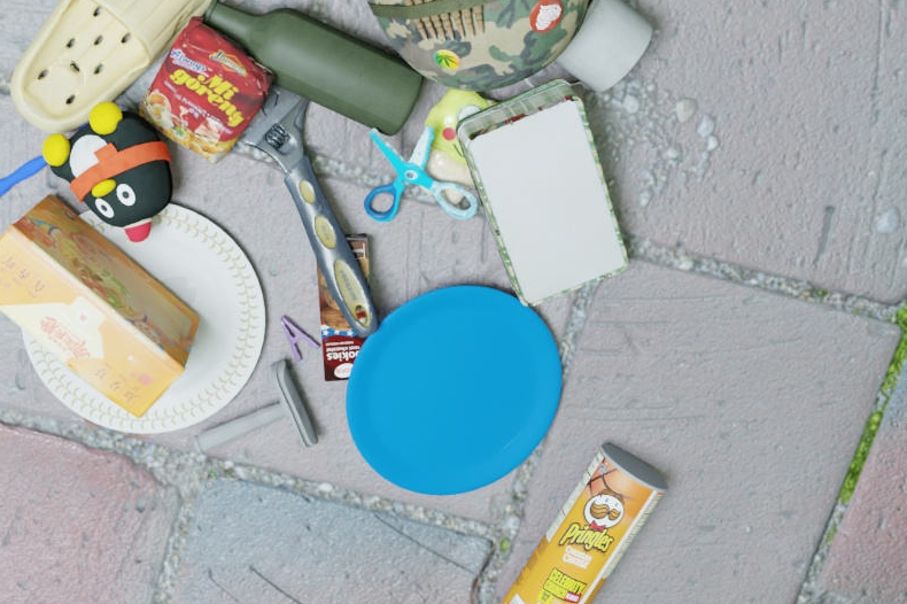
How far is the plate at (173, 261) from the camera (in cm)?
105.3
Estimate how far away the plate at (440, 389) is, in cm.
105.7
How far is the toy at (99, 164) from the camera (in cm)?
97.5
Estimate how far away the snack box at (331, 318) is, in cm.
104.5
